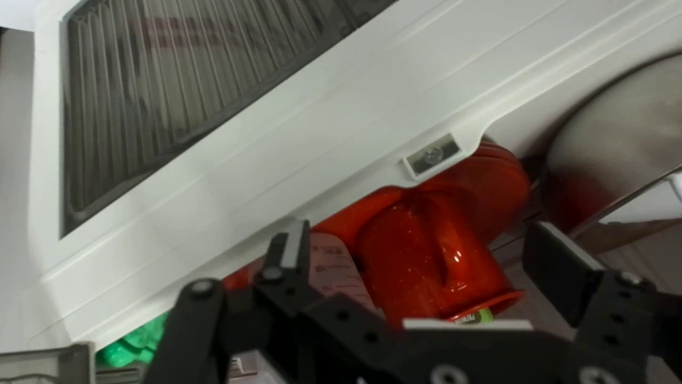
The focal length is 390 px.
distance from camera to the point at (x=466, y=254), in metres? 0.232
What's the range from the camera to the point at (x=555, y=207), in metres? 0.265
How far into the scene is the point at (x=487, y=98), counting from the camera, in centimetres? 14.1
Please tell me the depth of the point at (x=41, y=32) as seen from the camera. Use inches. 13.5
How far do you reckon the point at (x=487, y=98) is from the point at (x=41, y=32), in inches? 15.3
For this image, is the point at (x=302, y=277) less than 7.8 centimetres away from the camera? No
